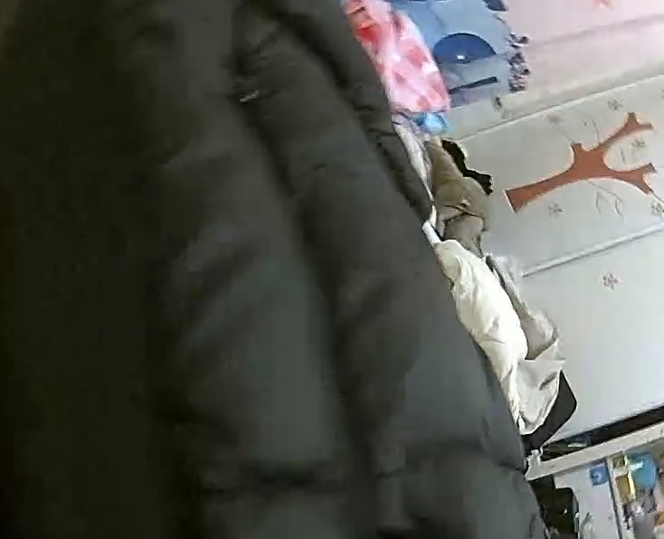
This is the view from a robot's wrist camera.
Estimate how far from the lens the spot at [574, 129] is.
76.3 in.
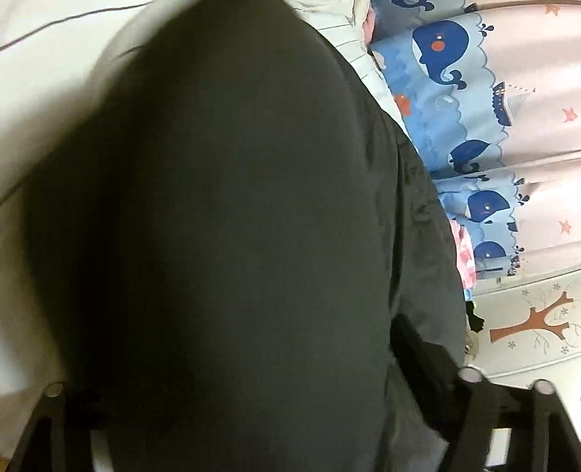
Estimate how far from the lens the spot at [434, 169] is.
45.8 in.
